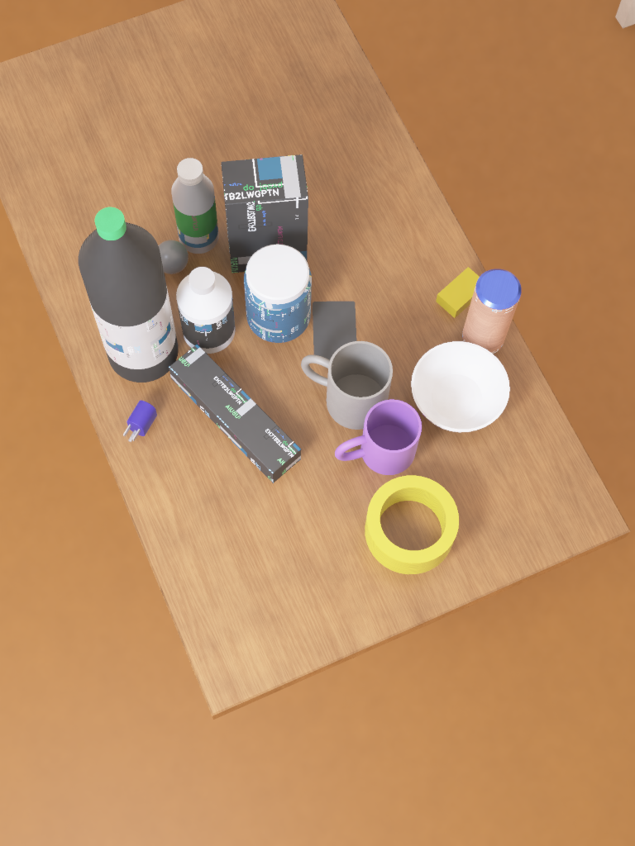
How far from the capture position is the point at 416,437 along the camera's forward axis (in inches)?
58.89

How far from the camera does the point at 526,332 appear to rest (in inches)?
92.63

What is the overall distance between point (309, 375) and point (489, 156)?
1.125 m

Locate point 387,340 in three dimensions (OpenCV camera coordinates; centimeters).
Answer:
(8.7, -10.3, 158.8)

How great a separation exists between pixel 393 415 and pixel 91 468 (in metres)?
0.878

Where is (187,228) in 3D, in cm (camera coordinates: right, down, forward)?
(-16.1, -24.1, 157.4)

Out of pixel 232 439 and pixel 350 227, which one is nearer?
pixel 232 439

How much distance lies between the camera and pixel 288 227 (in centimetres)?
153.1

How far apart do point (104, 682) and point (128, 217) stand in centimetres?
83.5

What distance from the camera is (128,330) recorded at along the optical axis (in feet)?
4.673

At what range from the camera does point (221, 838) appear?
2.009 m

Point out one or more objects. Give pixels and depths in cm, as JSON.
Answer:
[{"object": "box", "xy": [264, 206], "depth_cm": 148.0}, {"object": "bottle", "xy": [194, 207], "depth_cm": 152.7}]

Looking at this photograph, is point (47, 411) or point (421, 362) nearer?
point (421, 362)

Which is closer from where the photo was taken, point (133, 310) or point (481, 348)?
point (133, 310)

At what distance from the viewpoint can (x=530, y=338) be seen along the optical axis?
234.8 centimetres

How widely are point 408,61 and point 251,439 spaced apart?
1343 millimetres

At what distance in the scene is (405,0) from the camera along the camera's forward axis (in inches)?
103.70

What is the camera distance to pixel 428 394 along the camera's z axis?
1554 millimetres
